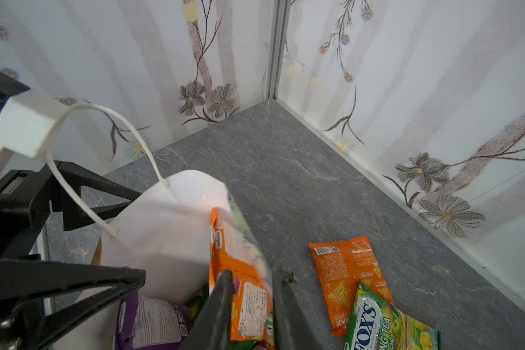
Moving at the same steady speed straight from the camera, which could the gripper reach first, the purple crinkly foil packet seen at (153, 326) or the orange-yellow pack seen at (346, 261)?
the purple crinkly foil packet
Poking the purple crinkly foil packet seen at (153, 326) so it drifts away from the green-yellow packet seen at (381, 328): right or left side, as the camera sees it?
right
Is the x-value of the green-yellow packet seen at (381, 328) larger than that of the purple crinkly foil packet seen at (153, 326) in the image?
yes
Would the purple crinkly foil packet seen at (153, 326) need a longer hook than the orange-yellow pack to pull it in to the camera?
no
